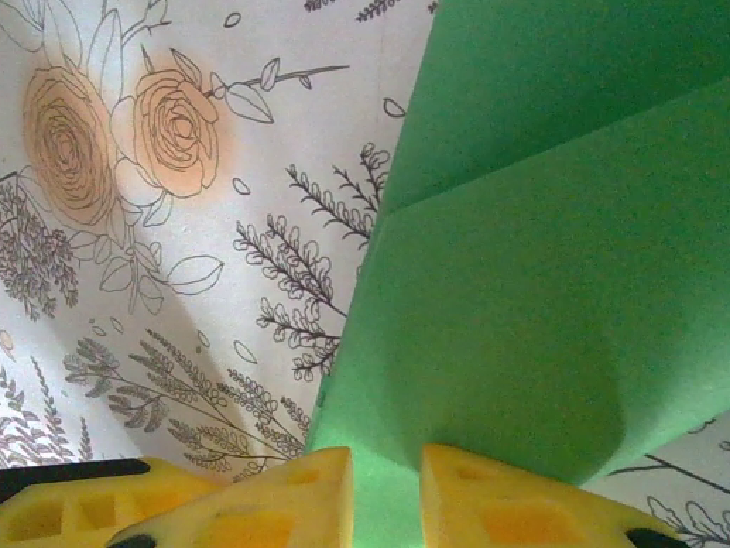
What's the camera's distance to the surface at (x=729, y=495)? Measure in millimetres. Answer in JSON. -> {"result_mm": 74}
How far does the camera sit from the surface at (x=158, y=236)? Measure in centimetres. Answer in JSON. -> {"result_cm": 12.7}
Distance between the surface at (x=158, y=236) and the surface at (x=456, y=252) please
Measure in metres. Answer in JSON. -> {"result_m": 0.077}
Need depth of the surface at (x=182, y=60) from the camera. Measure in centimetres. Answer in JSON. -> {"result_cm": 10.6}
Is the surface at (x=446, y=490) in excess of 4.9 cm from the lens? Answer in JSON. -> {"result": true}
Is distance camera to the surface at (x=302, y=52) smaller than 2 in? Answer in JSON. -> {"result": false}
